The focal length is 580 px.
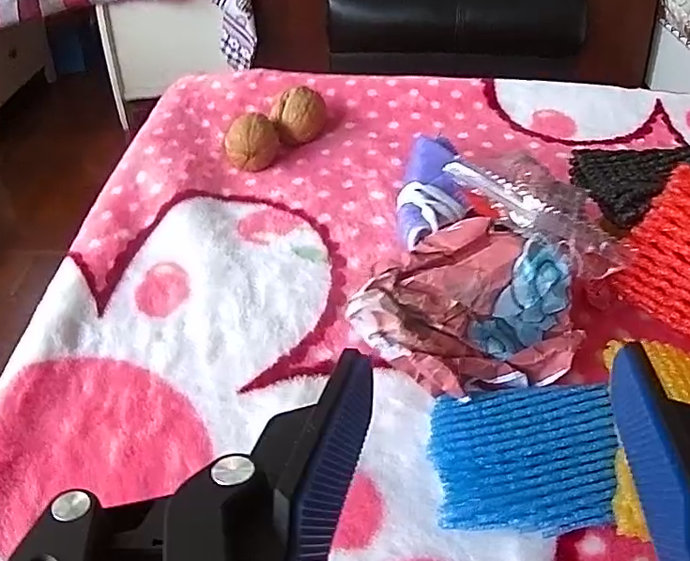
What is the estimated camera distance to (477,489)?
0.555 feet

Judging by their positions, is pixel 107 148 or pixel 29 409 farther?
pixel 107 148

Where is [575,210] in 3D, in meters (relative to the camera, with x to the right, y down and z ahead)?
(0.081, -0.024, 0.192)

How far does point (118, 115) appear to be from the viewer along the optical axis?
1.52 m

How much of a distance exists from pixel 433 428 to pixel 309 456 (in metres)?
0.11

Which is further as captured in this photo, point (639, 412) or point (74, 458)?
point (74, 458)

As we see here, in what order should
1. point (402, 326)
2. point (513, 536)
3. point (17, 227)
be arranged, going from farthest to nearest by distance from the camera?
1. point (17, 227)
2. point (402, 326)
3. point (513, 536)

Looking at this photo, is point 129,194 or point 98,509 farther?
point 129,194

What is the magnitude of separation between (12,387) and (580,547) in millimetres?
228

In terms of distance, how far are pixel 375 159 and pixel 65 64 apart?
6.124 feet

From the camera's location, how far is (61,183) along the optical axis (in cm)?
132.3

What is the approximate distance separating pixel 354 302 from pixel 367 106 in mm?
207

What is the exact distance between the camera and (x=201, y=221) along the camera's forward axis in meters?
0.29

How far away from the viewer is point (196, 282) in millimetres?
267

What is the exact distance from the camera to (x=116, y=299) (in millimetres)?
264

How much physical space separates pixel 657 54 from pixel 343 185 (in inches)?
44.97

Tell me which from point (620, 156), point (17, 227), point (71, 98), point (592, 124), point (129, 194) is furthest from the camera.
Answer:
point (71, 98)

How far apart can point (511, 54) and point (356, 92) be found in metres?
0.89

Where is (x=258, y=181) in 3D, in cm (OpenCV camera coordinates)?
(-5.0, -5.5, 32.6)

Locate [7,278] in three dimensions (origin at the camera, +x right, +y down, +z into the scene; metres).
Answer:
(-0.741, 0.020, 1.099)

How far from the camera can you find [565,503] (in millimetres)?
161

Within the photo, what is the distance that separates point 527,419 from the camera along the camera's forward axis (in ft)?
0.61

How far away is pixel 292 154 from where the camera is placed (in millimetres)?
342
